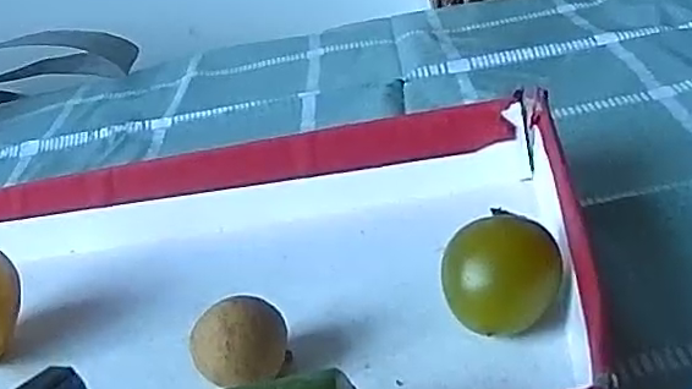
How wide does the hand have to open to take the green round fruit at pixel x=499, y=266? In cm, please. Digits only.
3.6
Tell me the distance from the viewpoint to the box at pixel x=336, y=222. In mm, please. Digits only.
357
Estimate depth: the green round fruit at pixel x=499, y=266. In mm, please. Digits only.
255
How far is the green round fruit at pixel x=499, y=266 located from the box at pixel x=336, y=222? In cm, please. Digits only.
11.4
